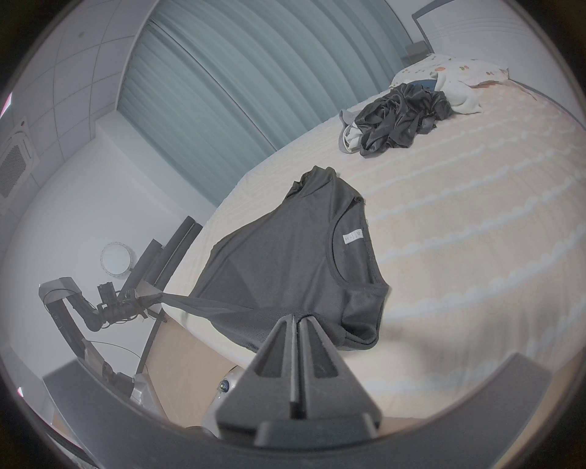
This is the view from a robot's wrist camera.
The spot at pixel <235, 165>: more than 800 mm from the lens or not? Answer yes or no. yes
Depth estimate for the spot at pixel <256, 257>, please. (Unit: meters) That's 0.385 m.
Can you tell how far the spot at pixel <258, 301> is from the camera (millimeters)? Looks like 283 mm.
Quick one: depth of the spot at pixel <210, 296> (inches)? Roughly 16.3 in.
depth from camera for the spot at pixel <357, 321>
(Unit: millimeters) 154 mm from the camera.
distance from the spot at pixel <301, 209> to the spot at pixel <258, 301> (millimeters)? It comes to 238 mm.
